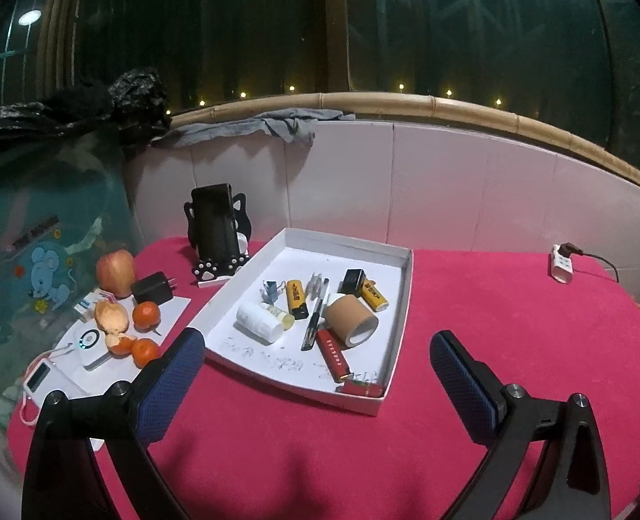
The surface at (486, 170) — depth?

Around 17.3 inches.

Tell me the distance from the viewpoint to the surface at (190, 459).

Approximately 7.7 inches.

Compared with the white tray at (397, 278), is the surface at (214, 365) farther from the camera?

No.

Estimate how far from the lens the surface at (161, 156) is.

Its depth is about 18.7 inches.

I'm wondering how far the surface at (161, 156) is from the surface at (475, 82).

About 30.3 inches, straight-line.

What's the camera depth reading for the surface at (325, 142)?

Its depth is about 17.8 inches.

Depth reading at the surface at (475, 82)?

The camera is 19.8 inches from the surface at (475, 82).

